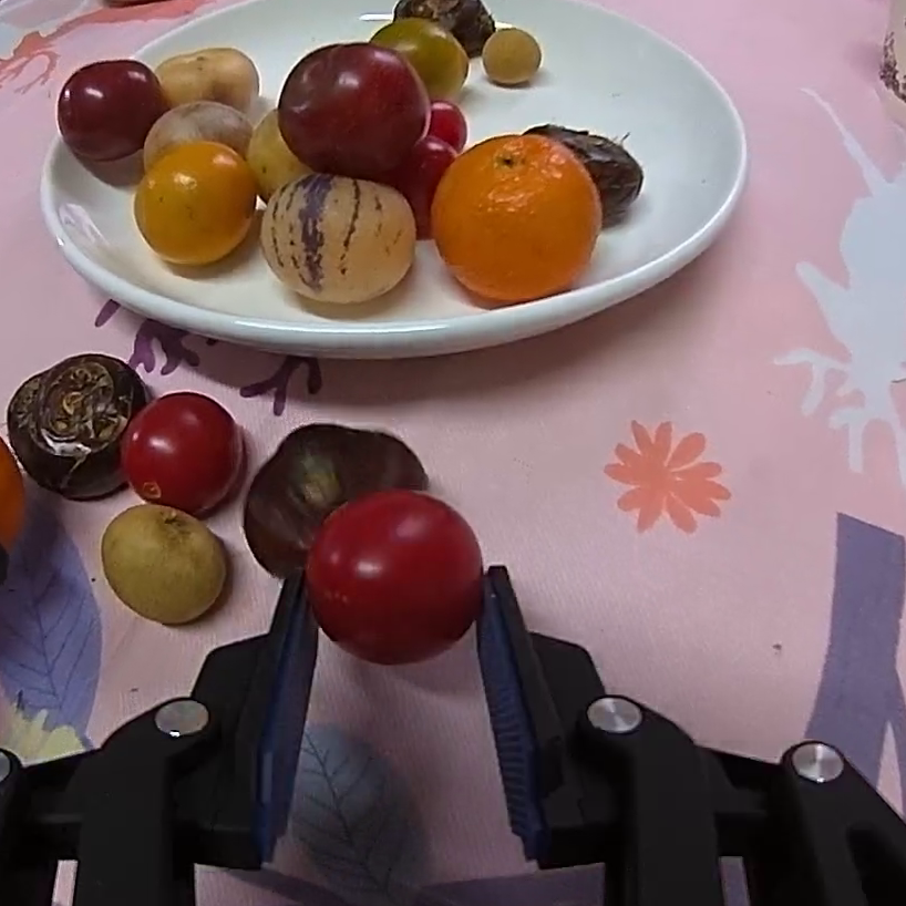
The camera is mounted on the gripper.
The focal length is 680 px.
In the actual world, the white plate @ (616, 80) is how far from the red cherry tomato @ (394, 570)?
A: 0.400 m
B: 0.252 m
B
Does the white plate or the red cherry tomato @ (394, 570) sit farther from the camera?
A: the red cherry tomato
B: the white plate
B
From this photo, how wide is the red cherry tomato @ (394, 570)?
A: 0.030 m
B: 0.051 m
A
